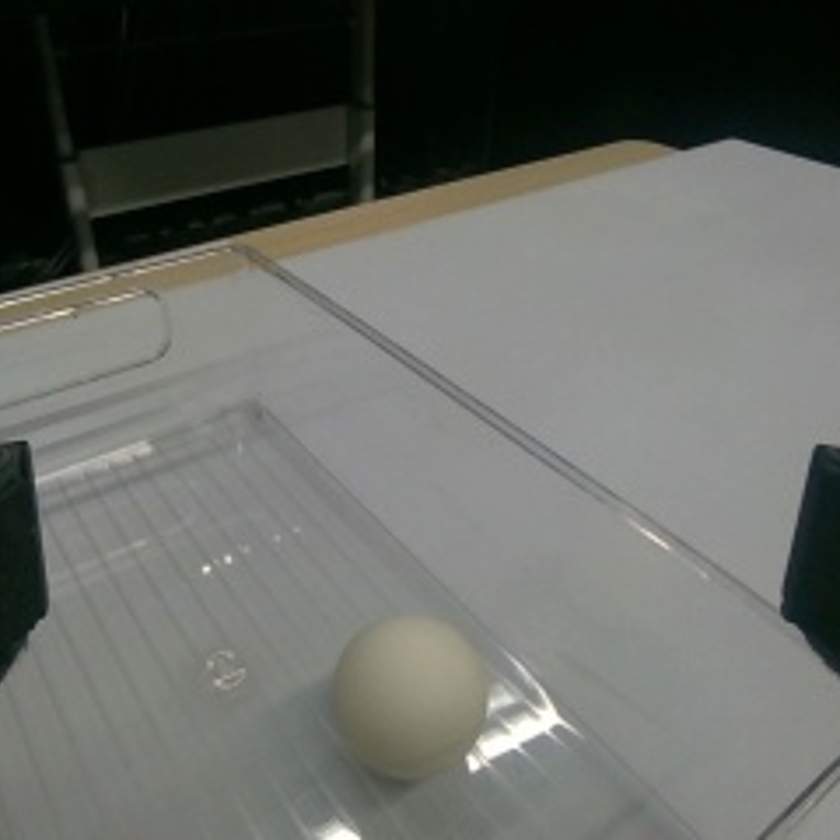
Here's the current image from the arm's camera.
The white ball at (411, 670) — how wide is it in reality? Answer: about 3.8 cm
